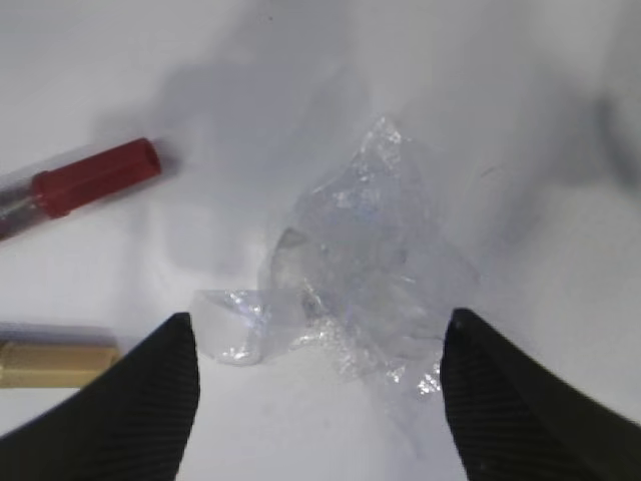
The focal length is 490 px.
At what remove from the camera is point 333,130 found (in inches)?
5.81

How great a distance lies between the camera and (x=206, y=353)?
0.529 feet

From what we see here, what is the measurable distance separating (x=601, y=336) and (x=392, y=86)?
0.109 m

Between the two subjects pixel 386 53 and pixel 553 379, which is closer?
pixel 553 379

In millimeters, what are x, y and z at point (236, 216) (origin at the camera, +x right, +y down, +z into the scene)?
(-26, -1, 152)

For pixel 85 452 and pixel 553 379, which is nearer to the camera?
pixel 85 452

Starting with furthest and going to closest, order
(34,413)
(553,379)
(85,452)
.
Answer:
1. (34,413)
2. (553,379)
3. (85,452)

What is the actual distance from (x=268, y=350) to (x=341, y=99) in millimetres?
83

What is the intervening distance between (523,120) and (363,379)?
0.319ft

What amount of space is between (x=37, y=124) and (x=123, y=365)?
0.292 feet

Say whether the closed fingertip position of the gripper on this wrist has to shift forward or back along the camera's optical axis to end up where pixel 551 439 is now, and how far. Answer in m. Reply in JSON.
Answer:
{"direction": "back", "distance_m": 0.050}

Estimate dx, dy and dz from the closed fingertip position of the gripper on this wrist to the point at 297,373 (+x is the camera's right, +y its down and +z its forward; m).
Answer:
(-0.007, 0.025, 0.043)

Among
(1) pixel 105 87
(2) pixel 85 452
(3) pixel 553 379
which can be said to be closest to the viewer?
(2) pixel 85 452

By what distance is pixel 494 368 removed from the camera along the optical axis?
9.1cm

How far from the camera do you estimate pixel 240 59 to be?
14.2 centimetres

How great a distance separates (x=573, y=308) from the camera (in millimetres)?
163

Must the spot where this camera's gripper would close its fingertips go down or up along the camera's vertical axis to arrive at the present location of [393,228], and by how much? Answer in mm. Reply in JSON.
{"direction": "up", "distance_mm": 23}

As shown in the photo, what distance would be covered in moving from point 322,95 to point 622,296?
11.8 centimetres

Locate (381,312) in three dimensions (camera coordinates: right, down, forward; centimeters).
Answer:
(1.9, 3.0, 16.1)

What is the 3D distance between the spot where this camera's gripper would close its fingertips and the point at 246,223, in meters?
0.046

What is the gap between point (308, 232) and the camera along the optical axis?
154 mm

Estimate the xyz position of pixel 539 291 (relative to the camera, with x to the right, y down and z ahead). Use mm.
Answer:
(71, 23, 161)

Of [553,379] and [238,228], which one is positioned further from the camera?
[238,228]

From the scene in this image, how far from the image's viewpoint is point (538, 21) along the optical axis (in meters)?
0.144

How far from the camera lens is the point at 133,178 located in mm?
140

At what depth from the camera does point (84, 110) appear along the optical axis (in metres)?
0.144
